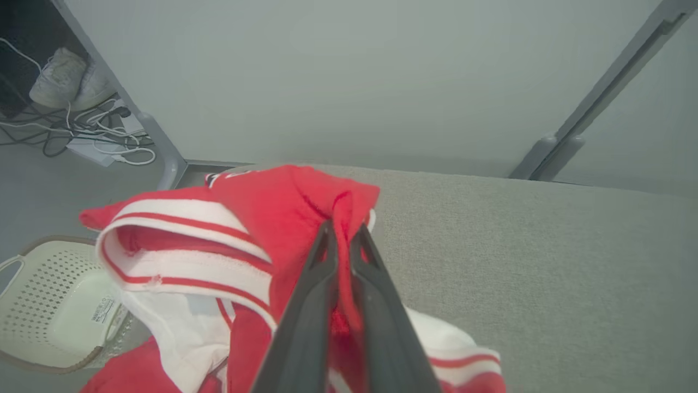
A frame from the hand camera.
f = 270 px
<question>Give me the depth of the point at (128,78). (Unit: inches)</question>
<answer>Somewhere near 21.1 in.</answer>
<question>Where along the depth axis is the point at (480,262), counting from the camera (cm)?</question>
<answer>29.0 cm, roughly.</answer>
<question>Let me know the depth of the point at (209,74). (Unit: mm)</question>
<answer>Maybe 519 mm.</answer>
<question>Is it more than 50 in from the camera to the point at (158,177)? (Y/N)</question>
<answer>N</answer>
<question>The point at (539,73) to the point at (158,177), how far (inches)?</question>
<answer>About 38.9 in, straight-line.</answer>
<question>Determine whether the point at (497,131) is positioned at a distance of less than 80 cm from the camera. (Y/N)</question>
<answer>Y</answer>
